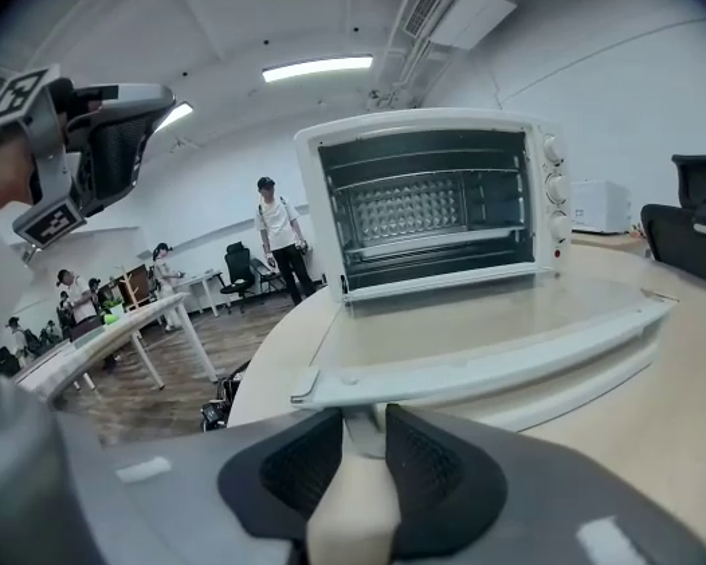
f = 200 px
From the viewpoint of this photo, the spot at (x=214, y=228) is 341.2 cm away.
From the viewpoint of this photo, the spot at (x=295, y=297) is 277.5 cm away.
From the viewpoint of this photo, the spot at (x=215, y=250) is 353.1 cm away.
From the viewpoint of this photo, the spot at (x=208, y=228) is 339.1 cm away.
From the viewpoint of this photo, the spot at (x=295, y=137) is 25.6 cm away.
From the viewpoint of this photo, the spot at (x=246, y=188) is 331.8 cm away.
